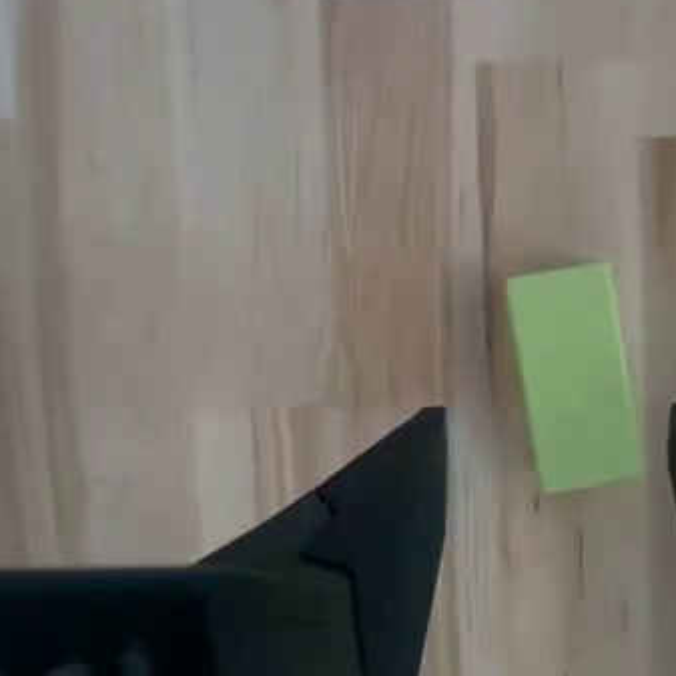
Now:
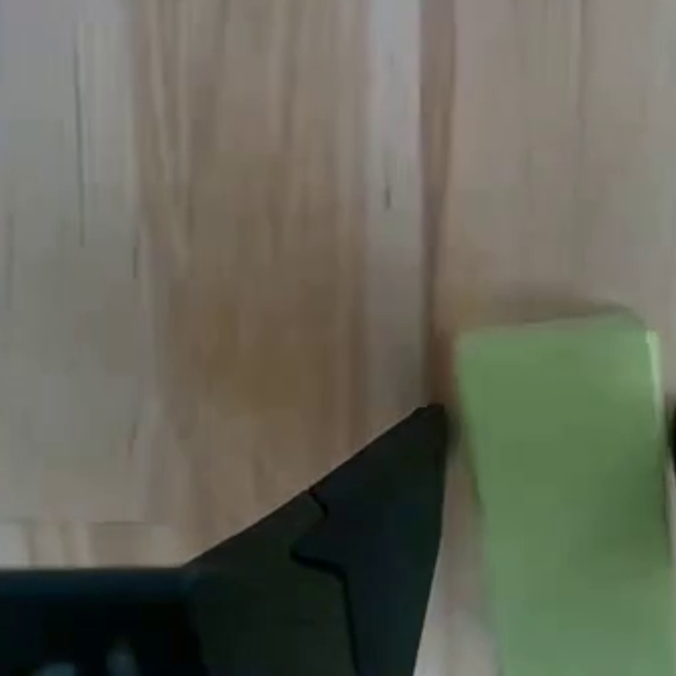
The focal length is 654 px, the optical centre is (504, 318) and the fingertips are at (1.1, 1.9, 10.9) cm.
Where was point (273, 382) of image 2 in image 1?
[399, 319]
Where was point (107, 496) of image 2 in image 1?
[300, 388]
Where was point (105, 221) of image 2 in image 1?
[309, 233]
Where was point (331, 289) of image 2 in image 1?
[432, 265]
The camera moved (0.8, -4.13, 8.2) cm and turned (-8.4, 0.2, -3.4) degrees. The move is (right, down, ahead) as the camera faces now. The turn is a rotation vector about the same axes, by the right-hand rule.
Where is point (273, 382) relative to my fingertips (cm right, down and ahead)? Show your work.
Same point in image 1: (399, 319)
Lens distortion: small
Without the rotation = (399, 319) rotated by (8.4, -0.2, 3.4) degrees = (398, 216)
Parallax in y = 216 - 382 = -166 px
Pixels from centre = 216 - 318 = -102 px
Depth = (focal length * move down - pixels from centre * move ahead) / parallax = (654 * (-4.13) - (-102) * 8.2) / (-166) = (-2701.02 - (-836.4)) / (-166) = -1864.62 / (-166) = 11.2 cm
Right of the camera = (x - centre x) * depth / focal length = (273 - 504) * 11.2 / 654 = -4.0 cm
Down from the camera = (y - centre y) * depth / focal length = (382 - 318) * 11.2 / 654 = 1.1 cm
Offset = (right, down, depth) - fingertips = (-4.0, 1.1, 11.2) - (1.1, 1.9, 10.9) = (-5.1, -0.8, 0.3) cm
If I closed now, would that point be between the fingertips? no
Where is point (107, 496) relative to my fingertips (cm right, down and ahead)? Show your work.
Same point in image 1: (300, 388)
Lens distortion: small
Without the rotation = (300, 388) rotated by (8.4, -0.2, 3.4) degrees = (297, 280)
Parallax in y = 280 - 496 = -216 px
Pixels from centre = 280 - 318 = -38 px
Depth = (focal length * move down - pixels from centre * move ahead) / parallax = (654 * (-4.13) - (-38) * 8.2) / (-216) = (-2701.02 - (-311.6)) / (-216) = -2389.42 / (-216) = 11.1 cm
Right of the camera = (x - centre x) * depth / focal length = (107 - 504) * 11.1 / 654 = -6.7 cm
Down from the camera = (y - centre y) * depth / focal length = (496 - 318) * 11.1 / 654 = 3.0 cm
Offset = (right, down, depth) - fingertips = (-6.7, 3.0, 11.1) - (1.1, 1.9, 10.9) = (-7.8, 1.1, 0.2) cm
If I closed now, would that point be between the fingertips? no
